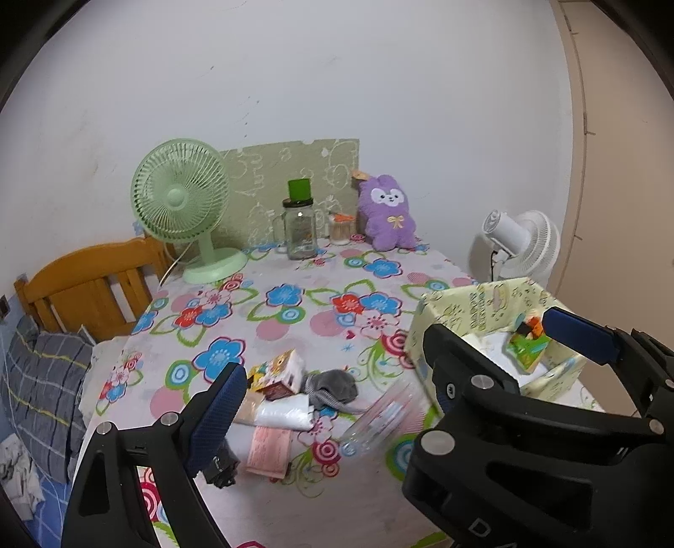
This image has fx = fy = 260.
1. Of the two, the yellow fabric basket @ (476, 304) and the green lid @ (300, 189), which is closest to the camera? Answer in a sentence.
It looks like the yellow fabric basket is nearer.
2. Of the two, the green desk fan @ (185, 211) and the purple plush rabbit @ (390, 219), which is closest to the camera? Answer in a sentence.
It looks like the green desk fan is nearer.
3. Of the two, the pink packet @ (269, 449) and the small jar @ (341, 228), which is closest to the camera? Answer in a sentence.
It looks like the pink packet is nearer.
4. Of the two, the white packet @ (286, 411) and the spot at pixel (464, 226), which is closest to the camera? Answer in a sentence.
It looks like the white packet @ (286, 411) is nearer.
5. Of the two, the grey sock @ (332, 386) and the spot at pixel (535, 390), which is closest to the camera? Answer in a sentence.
It looks like the spot at pixel (535, 390) is nearer.
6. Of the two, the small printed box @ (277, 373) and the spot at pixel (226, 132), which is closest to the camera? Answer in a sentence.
It looks like the small printed box @ (277, 373) is nearer.
